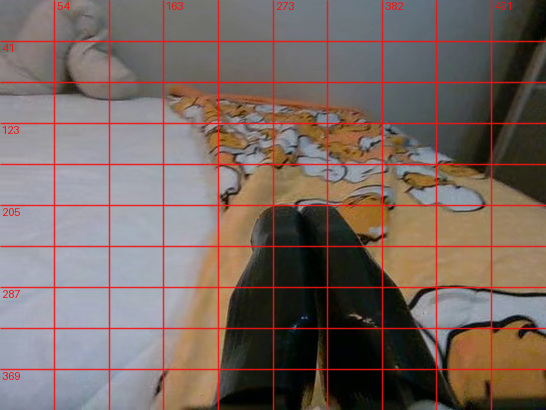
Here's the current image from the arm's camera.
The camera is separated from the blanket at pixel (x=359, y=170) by 68.9cm.
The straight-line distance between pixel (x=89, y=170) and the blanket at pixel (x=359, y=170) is 49.8cm.
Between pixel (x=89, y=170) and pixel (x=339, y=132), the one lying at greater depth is pixel (x=339, y=132).
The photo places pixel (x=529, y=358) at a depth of 32.6cm.
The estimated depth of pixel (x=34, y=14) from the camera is 105.8cm.
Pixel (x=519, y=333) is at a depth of 34.3cm.
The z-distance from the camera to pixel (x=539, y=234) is 51.4cm.
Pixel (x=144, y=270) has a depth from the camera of 37.4cm.
